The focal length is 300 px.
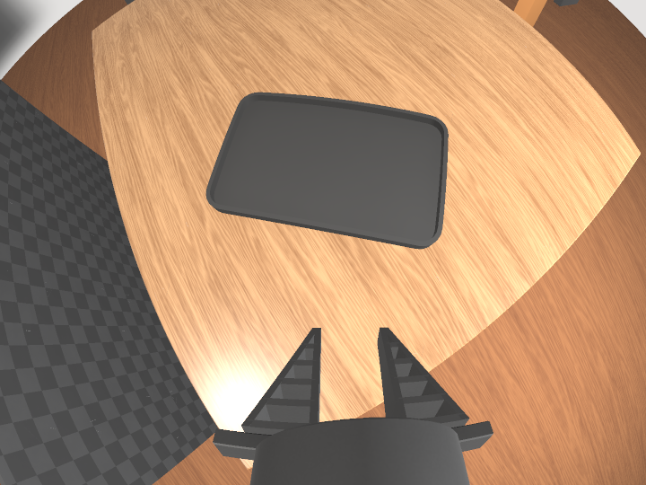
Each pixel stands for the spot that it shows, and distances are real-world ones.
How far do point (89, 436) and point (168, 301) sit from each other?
30.1cm

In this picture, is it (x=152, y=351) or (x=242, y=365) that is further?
(x=152, y=351)

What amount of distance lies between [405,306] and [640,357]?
1806mm

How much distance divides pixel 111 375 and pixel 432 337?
54.8 centimetres

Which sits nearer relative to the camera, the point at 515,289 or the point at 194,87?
the point at 515,289

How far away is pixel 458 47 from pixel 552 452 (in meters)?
1.57

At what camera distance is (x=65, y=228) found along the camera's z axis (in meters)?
0.50

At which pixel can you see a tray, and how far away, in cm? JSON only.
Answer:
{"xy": [334, 168], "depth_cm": 30.5}

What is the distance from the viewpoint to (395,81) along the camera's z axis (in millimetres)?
331

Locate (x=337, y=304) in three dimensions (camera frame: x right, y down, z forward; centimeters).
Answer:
(1.4, 5.7, 27.8)

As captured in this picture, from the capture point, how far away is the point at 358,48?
348mm

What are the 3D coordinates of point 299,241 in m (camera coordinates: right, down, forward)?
(-0.023, -0.001, 0.294)

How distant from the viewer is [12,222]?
34.0 centimetres

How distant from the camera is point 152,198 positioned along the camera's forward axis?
31.8cm

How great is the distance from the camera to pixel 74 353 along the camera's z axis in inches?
14.61

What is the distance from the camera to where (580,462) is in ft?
2.62

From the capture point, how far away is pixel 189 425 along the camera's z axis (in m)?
0.55

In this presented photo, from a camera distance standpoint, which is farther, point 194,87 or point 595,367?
point 595,367
